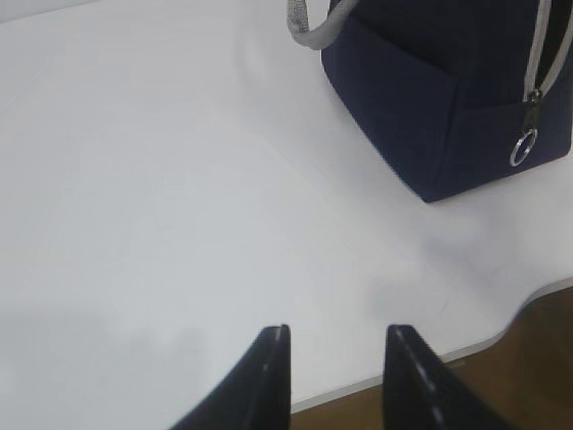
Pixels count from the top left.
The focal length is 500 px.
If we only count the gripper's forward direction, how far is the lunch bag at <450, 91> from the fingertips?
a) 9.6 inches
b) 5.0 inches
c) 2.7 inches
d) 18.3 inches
a
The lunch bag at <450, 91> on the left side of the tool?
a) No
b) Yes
a
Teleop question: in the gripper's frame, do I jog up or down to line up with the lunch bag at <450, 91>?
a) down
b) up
b
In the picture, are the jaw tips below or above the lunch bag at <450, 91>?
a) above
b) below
b
